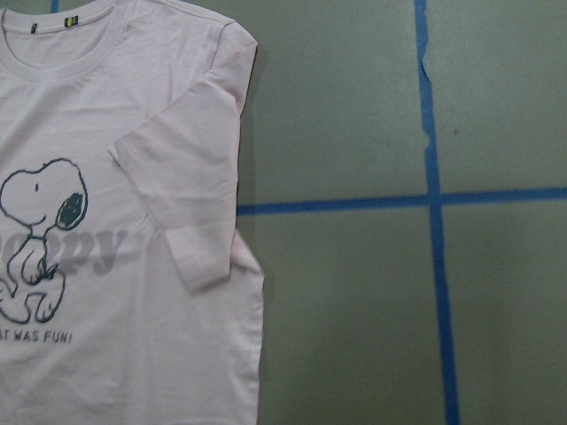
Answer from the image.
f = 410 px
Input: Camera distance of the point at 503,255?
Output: 12.4 inches.
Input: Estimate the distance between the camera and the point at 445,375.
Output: 12.1 inches.
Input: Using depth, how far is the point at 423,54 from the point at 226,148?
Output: 7.7 inches.
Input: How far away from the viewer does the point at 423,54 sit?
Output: 14.1 inches.
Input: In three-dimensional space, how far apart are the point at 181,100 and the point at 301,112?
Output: 4.9 inches.
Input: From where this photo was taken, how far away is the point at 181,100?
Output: 16.0 inches.
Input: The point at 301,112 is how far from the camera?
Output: 14.8 inches.
